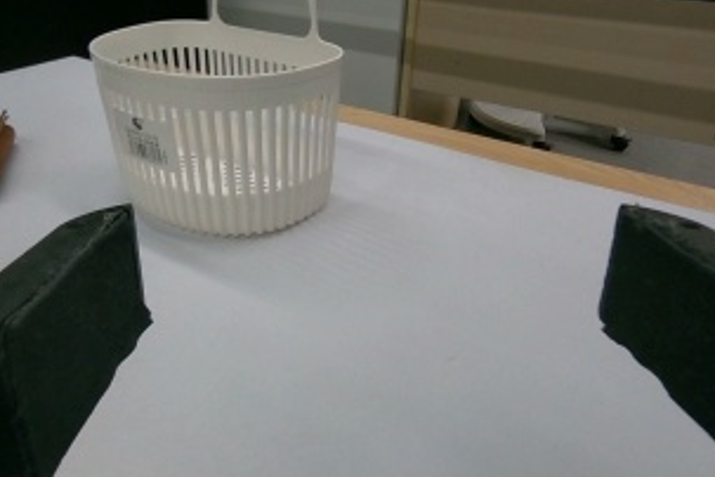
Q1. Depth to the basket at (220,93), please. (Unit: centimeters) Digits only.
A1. 26.1

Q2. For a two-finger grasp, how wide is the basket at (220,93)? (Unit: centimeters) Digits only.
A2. 14.7

